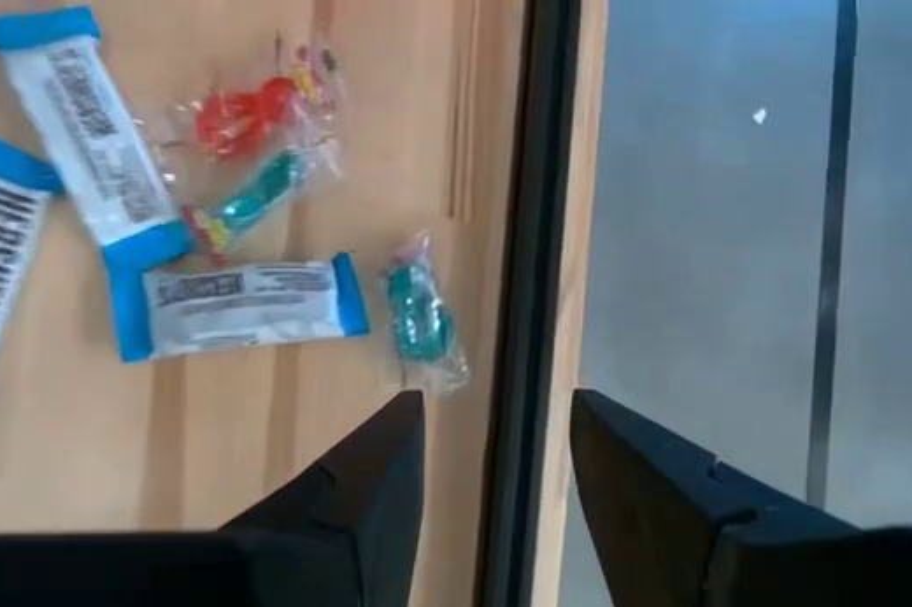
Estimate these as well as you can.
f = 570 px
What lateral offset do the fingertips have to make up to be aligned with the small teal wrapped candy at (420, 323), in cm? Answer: left by 2.5 cm
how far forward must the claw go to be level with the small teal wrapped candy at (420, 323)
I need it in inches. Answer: about 5.0 in
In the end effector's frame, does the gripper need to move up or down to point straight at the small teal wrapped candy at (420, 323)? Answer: down
